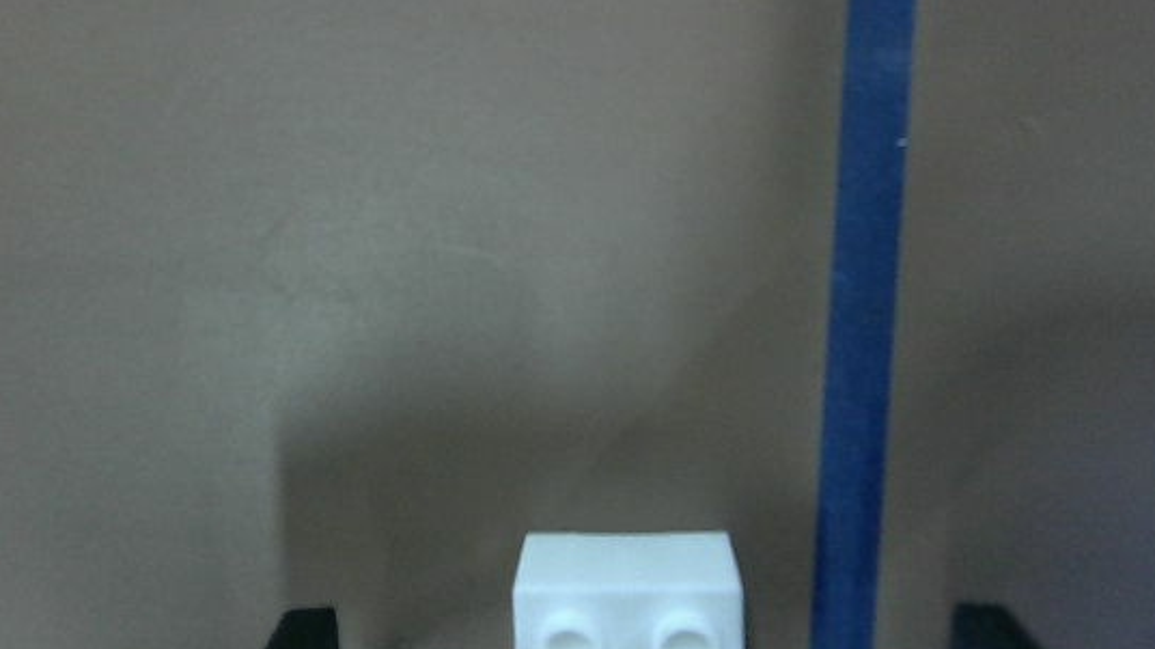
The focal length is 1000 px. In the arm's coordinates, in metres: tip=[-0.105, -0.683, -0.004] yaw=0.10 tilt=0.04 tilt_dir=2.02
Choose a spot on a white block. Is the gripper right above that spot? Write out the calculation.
White block: pixel (625, 619)
Where the gripper would land: (649, 617)
Offset right in the image ≈ -0.004 m
Offset up in the image ≈ 0.007 m
Image right, in the arm's axes = (cos(yaw), sin(yaw)) = (cos(0.10), sin(0.10)) = (0.995, 0.100)
Image up, in the arm's axes = (-sin(yaw), cos(yaw)) = (-0.100, 0.995)
Move = offset right × image right + offset up × image up = -0.004 × (0.995, 0.100) + 0.007 × (-0.100, 0.995) = (-0.005, 0.007) m
New position = tip + move = (-0.105, -0.683) + (-0.005, 0.007) = (-0.110, -0.676) m
Length of the move = √((-0.005)² + 0.007²) = 0.009 m
Lined up (within 0.02 m)? 0.009 < 0.02, so yes
